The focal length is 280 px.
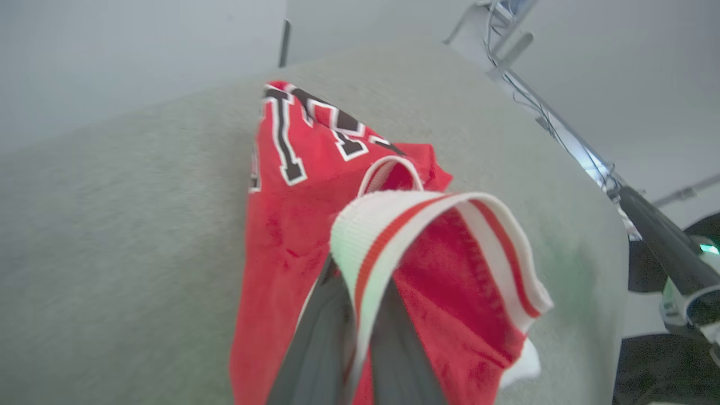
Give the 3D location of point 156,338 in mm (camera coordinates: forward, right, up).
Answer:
(142, -105, -75)

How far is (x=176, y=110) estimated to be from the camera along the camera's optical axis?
0.223 m

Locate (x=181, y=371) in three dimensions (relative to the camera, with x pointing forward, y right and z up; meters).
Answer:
(0.138, -0.090, -0.090)

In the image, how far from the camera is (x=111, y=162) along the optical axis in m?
0.182

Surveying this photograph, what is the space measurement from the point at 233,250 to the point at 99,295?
0.230 feet

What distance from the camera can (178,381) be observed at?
0.136 m

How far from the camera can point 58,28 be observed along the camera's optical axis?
0.240 metres

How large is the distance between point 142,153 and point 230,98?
8.8 centimetres

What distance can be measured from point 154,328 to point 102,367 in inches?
1.04

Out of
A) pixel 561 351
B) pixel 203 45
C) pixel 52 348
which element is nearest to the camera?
pixel 52 348

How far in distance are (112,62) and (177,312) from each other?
12.31 inches

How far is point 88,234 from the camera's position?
0.155 metres

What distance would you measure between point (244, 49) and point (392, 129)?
0.932ft

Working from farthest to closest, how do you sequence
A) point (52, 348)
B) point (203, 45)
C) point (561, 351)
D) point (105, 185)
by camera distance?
1. point (203, 45)
2. point (561, 351)
3. point (105, 185)
4. point (52, 348)

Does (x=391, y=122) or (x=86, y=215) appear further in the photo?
(x=391, y=122)

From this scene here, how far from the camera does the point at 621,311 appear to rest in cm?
31.4

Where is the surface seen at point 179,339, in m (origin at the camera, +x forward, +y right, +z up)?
(0.145, -0.095, -0.077)

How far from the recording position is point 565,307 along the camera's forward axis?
0.269 meters

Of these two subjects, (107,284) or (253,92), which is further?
(253,92)

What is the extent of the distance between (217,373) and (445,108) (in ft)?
1.149

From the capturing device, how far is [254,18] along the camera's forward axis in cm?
38.6

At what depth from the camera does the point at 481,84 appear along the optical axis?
1.466 feet
